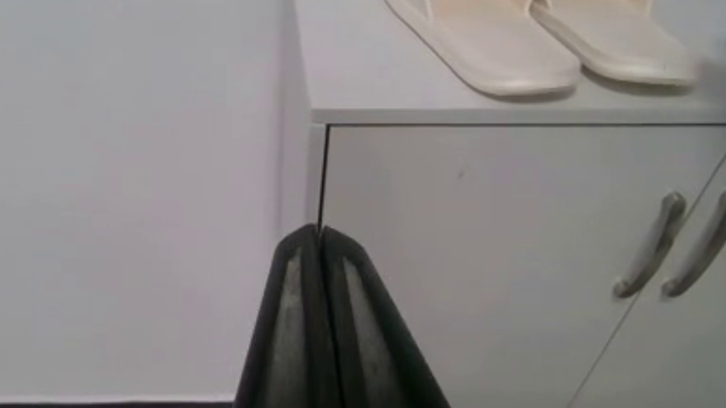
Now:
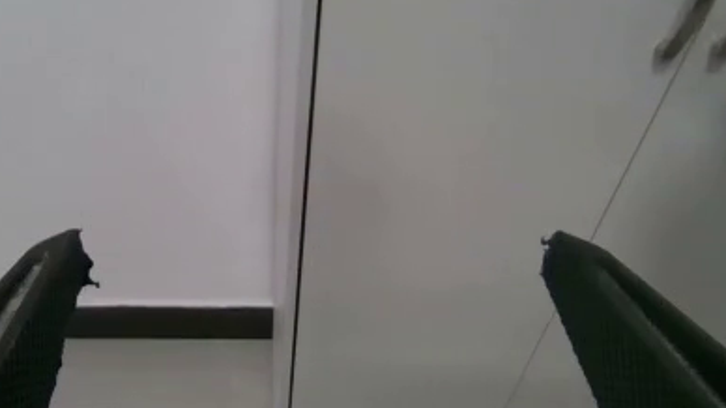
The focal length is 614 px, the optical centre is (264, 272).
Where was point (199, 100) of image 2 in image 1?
[205, 239]
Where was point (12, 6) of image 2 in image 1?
[31, 169]
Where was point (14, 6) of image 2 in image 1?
[33, 168]
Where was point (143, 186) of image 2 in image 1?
[152, 306]
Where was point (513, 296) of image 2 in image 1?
out of view
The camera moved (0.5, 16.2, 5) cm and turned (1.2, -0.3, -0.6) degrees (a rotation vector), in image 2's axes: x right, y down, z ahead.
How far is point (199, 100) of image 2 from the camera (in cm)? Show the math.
Match in image 1: (205, 239)
Lens distortion: small
Without the rotation = (205, 239) rotated by (-1.2, 0.3, 0.6) degrees = (209, 251)
Shift in y = 251 - 100 = 151 px
Pixels from centre = 251 - 272 = -21 px
Depth = (focal length * move down - pixels from centre * move ahead) / shift = (614 * 16.2 - (-21) * 5) / 151 = (9946.8 - (-105)) / 151 = 10051.8 / 151 = 66.6 cm
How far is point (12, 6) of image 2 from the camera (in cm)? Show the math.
Match in image 1: (31, 169)
Lens distortion: small
Without the rotation = (31, 169) rotated by (-1.2, 0.3, 0.6) degrees = (36, 180)
Shift in y = 180 - 6 = 174 px
Pixels from centre = 180 - 272 = -92 px
Depth = (focal length * move down - pixels from centre * move ahead) / shift = (614 * 16.2 - (-92) * 5) / 174 = (9946.8 - (-460)) / 174 = 10406.8 / 174 = 59.8 cm
